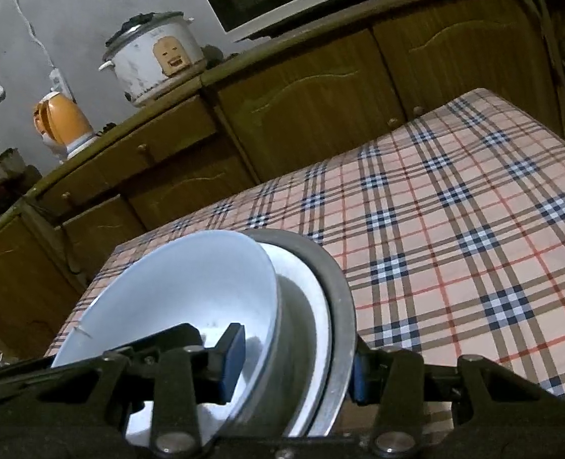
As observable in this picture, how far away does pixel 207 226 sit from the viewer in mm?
699

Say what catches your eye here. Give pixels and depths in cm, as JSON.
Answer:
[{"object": "pale blue bowl", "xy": [182, 288], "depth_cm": 17.4}, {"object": "grey metal plate", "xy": [339, 293], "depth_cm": 12.9}]

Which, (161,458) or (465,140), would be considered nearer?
(161,458)

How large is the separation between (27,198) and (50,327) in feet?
1.56

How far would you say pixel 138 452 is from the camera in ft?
0.17

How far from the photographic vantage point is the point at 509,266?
0.31m

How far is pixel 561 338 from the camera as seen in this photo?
0.729 feet

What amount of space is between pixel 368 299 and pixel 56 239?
1.18m

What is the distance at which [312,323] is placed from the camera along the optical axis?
4.80 inches

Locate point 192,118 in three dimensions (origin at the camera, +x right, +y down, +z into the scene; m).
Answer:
(-0.206, -0.256, 0.827)

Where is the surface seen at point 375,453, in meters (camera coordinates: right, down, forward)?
(0.015, 0.036, 0.052)

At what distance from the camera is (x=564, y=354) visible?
0.21m

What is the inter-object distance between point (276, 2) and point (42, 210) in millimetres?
988

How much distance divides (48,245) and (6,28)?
1.10 metres

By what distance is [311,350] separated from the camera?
11.4 cm

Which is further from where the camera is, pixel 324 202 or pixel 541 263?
pixel 324 202

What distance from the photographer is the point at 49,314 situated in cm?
116.5

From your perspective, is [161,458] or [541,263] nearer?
[161,458]
